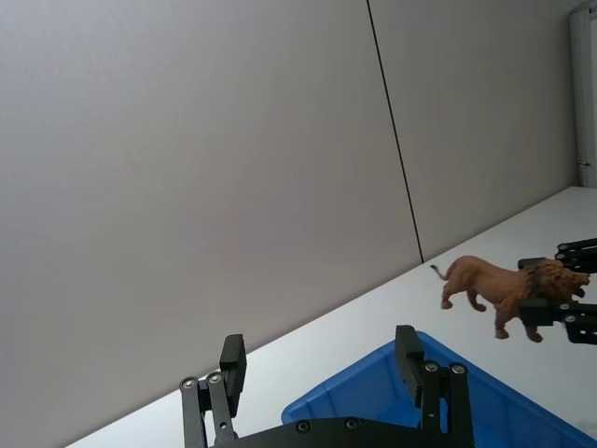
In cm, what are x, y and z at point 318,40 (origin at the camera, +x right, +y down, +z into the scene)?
(2.8, -26.7, 55.0)

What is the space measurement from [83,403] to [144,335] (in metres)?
0.120

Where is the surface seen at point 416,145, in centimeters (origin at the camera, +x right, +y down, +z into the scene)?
(20.6, -13.0, 64.9)

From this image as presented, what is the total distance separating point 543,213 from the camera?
740 mm

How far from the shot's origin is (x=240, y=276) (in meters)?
0.565

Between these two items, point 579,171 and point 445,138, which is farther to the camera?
point 579,171

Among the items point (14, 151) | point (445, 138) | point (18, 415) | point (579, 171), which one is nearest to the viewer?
point (14, 151)

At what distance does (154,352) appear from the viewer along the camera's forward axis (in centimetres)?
53.2

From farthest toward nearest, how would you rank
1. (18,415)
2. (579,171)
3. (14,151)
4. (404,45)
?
(579,171), (404,45), (18,415), (14,151)

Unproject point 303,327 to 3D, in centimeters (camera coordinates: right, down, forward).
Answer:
(0.6, 18.0, 60.9)

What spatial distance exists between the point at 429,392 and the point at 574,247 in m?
0.192

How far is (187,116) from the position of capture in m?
0.498

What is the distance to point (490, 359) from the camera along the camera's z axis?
435 millimetres

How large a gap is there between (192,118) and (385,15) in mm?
349

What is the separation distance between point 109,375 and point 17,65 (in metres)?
0.411

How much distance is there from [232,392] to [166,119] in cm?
41.8

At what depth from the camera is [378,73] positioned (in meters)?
0.597

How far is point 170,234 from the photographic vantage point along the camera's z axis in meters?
0.514

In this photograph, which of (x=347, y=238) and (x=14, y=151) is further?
(x=347, y=238)

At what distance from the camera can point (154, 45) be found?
1.538 ft

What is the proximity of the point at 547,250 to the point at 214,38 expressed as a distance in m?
0.622

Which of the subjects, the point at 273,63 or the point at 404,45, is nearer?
the point at 273,63

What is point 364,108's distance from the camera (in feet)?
1.962
